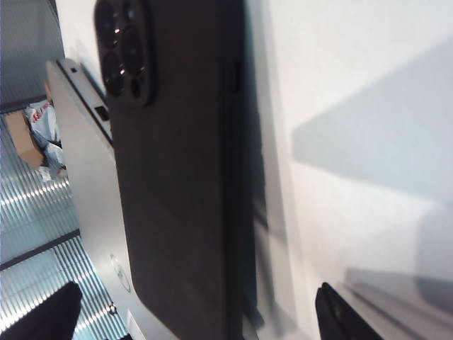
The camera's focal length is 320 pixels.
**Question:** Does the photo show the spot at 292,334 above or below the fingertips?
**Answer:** below

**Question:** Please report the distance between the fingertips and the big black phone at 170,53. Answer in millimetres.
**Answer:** 80 mm

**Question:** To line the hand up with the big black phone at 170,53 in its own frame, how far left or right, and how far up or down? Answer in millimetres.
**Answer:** left by 13 mm, up by 57 mm

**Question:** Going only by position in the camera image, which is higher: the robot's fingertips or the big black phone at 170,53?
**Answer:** the big black phone at 170,53

